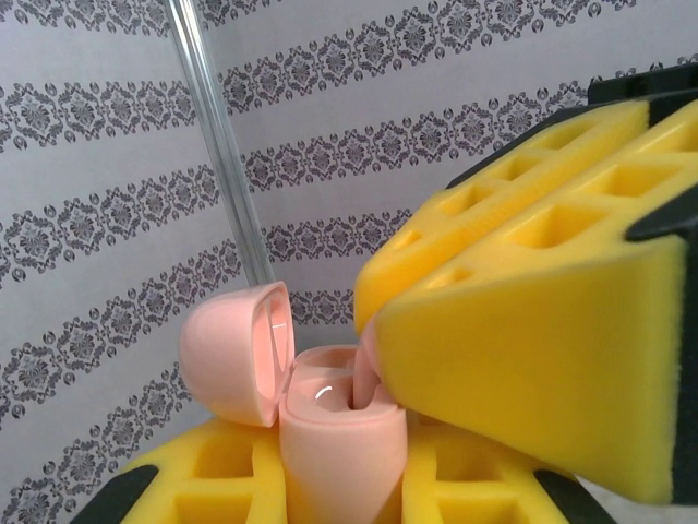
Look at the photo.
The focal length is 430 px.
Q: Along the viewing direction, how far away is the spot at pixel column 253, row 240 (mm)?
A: About 790 mm
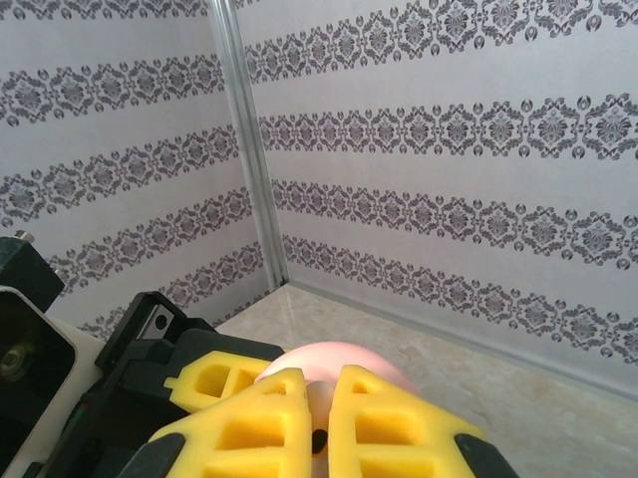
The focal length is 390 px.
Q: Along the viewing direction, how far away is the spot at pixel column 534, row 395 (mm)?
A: About 525 mm
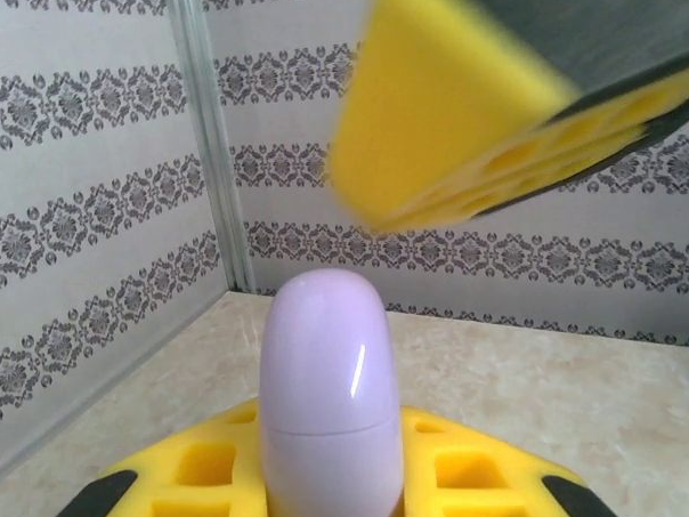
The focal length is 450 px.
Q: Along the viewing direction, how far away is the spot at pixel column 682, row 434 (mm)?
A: About 427 mm
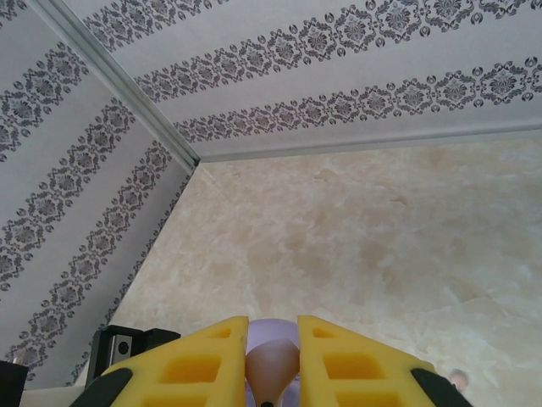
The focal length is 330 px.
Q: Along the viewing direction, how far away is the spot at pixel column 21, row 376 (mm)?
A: About 178 mm
